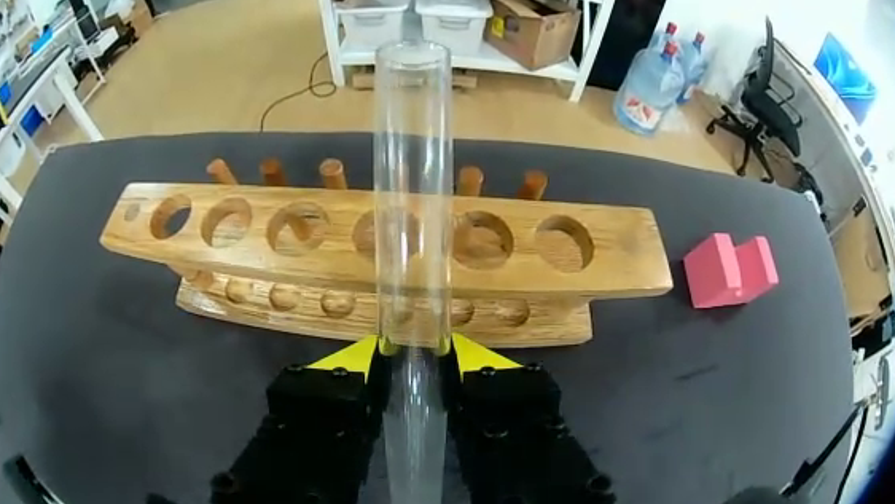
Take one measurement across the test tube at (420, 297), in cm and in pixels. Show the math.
Actual size ≈ 2.0 cm
Endpoints: (378, 297), (449, 297)
Size in pixels = 449 - 378 = 71 px
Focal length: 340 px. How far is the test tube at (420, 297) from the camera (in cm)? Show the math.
Distance from the camera = focal length · actual size / size in pixels = 340 · 2.0 / 71 = 9.6 cm
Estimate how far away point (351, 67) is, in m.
1.483
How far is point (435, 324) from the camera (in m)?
0.092
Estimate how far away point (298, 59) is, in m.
1.644
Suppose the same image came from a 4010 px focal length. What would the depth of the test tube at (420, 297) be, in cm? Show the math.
Distance from the camera = focal length · actual size / size in pixels = 4010 · 2.0 / 71 = 113.0 cm
